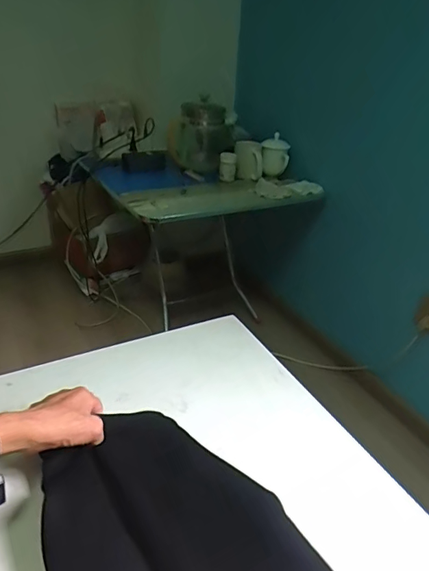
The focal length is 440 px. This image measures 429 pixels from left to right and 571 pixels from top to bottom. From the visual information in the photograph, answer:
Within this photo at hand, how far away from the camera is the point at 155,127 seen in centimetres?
144.2

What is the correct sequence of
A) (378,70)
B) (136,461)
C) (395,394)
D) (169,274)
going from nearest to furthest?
1. (136,461)
2. (378,70)
3. (395,394)
4. (169,274)

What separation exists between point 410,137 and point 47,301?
1.29 meters

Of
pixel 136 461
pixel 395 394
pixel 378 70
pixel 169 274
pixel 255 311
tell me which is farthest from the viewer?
pixel 169 274

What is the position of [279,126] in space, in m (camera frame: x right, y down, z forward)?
(0.209, -0.514, 1.430)

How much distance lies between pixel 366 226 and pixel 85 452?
109.4cm

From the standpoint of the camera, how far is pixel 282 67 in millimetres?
1391

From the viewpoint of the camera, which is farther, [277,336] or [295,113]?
[277,336]

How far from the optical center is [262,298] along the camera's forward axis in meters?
1.56

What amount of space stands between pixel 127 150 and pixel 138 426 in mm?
1072

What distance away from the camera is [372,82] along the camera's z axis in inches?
47.95

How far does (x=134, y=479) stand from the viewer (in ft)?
1.64

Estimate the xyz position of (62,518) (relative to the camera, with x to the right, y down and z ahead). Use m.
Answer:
(-0.159, 0.244, 0.463)

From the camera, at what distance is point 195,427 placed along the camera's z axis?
61.9cm

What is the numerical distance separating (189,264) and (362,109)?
82.6 centimetres

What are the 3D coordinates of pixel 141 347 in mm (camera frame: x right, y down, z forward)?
(-122, 103, 739)

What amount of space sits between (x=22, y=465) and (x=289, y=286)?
3.631ft

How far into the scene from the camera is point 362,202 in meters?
1.31

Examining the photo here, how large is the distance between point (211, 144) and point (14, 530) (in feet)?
4.01

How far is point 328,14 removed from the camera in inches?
46.94

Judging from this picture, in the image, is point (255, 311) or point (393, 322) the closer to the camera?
point (393, 322)

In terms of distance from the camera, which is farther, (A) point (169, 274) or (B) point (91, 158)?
(A) point (169, 274)

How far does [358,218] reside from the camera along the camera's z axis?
134.2 cm
